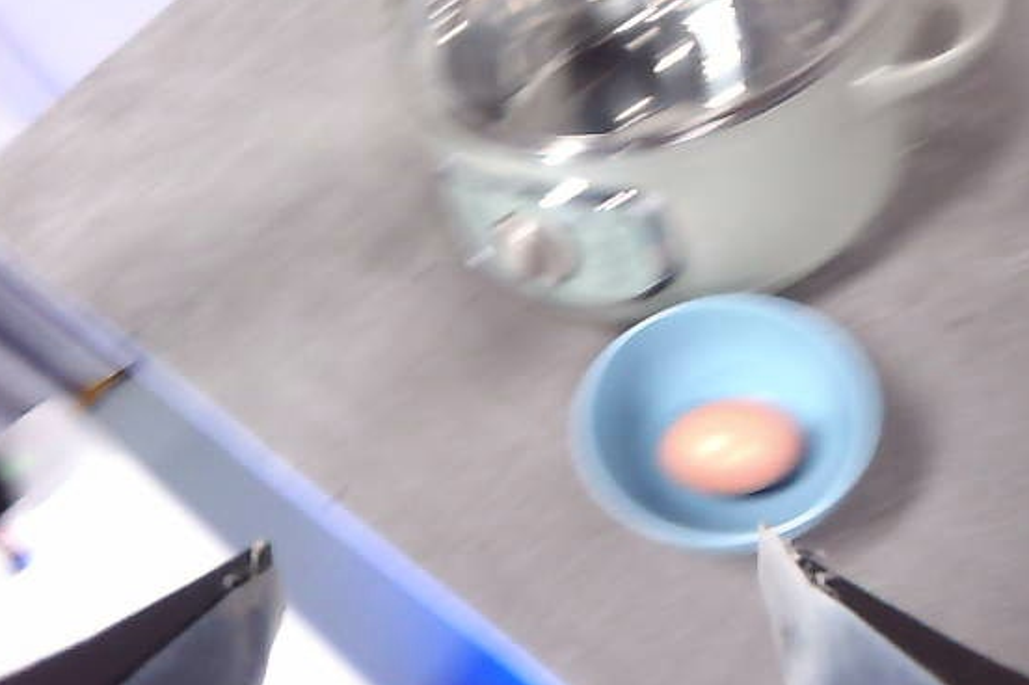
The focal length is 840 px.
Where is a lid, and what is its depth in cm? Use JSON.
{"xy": [613, 53], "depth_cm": 47.9}
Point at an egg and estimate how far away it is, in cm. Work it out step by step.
Pixel: (732, 447)
Opposite edges: (659, 446), (802, 446)
Size in pixels = 802 - 659 = 143 px
Physical size ≈ 6.4 cm
Distance from the camera = focal length · physical size / size in pixels = 840 · 6.4 / 143 = 37.6 cm
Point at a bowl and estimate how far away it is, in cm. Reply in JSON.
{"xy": [775, 350], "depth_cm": 38.4}
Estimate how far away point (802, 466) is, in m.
0.372
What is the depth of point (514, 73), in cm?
45.9
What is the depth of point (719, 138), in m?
0.329
